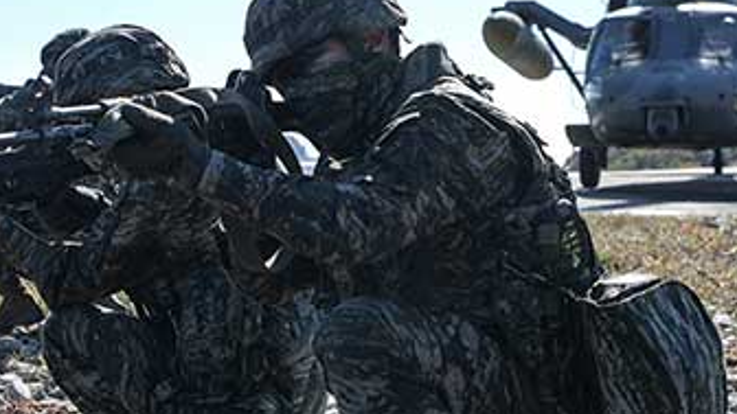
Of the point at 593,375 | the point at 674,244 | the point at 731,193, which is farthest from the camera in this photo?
the point at 731,193

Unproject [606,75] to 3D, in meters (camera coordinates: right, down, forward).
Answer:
(3.02, -1.67, 17.35)

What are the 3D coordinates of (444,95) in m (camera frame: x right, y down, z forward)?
(0.17, -0.24, 2.99)

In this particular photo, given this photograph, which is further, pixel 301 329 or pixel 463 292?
pixel 301 329

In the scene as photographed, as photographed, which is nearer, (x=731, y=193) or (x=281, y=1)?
(x=281, y=1)

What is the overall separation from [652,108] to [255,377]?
13295 mm

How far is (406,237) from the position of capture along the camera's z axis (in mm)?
2920

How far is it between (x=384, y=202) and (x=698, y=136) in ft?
47.7

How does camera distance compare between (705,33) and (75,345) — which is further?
(705,33)

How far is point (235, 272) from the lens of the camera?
3.42 m

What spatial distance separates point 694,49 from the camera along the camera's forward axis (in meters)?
16.9

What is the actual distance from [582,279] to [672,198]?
13.4m

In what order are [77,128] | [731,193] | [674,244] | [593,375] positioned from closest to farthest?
[593,375]
[77,128]
[674,244]
[731,193]

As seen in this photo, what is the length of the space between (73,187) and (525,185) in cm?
190

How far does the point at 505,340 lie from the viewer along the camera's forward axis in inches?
124

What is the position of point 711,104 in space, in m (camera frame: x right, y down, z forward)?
(4.16, -1.25, 16.54)

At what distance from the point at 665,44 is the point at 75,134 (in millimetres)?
13990

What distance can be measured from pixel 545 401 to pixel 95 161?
1252 millimetres

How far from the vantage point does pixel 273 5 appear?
11.1 feet

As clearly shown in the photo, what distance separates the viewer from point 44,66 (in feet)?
18.8

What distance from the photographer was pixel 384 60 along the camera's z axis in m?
3.40

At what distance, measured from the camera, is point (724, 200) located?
15678mm

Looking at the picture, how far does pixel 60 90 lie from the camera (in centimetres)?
420
